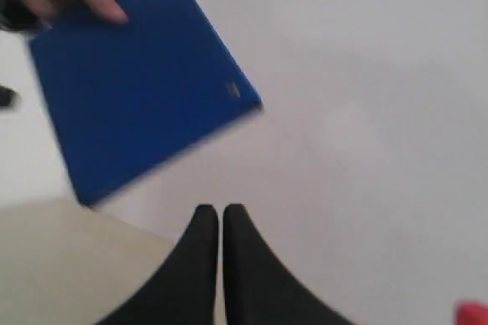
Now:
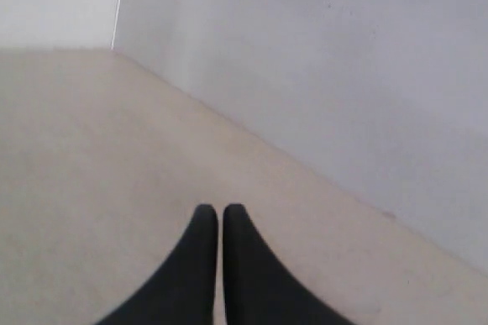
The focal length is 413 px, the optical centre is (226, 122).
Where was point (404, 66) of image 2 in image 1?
[326, 183]
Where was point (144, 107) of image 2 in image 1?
[97, 252]
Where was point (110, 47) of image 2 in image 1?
[57, 196]
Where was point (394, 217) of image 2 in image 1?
out of view
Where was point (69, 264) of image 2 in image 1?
out of view
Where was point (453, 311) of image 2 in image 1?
out of view
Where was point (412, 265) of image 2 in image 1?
out of view
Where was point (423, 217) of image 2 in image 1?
[375, 322]
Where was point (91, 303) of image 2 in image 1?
out of view
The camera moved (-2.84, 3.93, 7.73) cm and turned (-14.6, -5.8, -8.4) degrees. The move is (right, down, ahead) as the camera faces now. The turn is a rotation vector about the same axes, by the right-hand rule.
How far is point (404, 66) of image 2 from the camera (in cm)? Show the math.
In image 1: (326, 183)
Lens distortion: small
Corrected for the turn = (326, 183) rotated by (14.6, 5.8, 8.4) degrees = (368, 95)
Disparity in x = 368 − 404 = -36 px
Pixels from centre = 368 − 226 = 142 px
Depth = (focal length × move right − pixels from centre × move ahead) / disparity = (413 × (-2.84) − 142 × 7.73) / (-36) = (-1172.92 − 1097.66) / (-36) = -2270.58 / (-36) = 63.1 cm
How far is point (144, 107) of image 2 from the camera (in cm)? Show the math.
In image 1: (97, 252)
Lens distortion: small
Corrected for the turn = (97, 252) rotated by (14.6, 5.8, 8.4) degrees = (137, 125)
Disparity in y = 125 − 107 = 18 px
Pixels from centre = 125 − 122 = 3 px
Depth = (focal length × move down − pixels from centre × move ahead) / disparity = (413 × 3.93 − 3 × 7.73) / 18 = (1623.09 − 23.19) / 18 = 1599.9 / 18 = 88.9 cm
